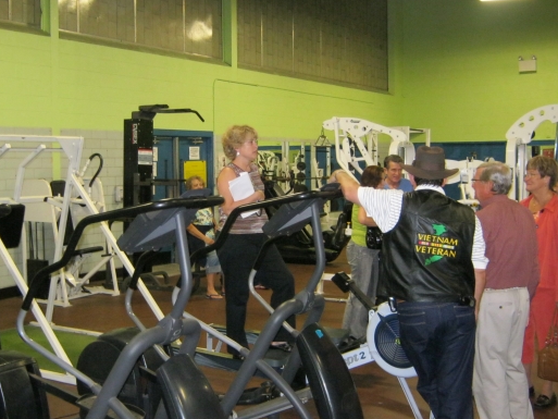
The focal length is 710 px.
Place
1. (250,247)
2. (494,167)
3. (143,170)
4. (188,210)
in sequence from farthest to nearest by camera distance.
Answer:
(143,170), (250,247), (494,167), (188,210)

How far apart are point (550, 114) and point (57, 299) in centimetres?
630

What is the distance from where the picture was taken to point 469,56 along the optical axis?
1654 centimetres

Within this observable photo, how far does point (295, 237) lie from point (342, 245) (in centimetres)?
108

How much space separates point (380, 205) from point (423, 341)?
618mm

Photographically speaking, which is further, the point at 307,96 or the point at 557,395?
the point at 307,96

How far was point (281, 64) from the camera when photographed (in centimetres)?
1318

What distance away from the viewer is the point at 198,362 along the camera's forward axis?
14.8ft

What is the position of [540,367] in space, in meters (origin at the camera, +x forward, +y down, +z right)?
(4.15, 0.92, 1.52)

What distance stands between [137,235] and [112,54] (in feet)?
23.9

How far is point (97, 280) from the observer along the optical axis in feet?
31.0

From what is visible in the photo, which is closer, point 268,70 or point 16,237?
point 16,237

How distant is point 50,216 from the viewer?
25.4ft

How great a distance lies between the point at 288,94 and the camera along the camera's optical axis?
43.2 feet

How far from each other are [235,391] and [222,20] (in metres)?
9.42

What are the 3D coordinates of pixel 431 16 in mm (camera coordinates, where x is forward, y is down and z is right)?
(17021, -4597, 3633)

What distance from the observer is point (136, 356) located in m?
2.52

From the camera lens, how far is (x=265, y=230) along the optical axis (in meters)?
3.36

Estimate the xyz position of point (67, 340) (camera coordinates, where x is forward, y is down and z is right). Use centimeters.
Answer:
(605, 112, -182)

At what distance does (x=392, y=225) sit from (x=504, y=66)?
1414 centimetres

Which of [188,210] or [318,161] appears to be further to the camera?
[318,161]

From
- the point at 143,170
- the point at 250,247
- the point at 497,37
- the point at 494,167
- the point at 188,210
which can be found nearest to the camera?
the point at 188,210

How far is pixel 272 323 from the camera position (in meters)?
3.09
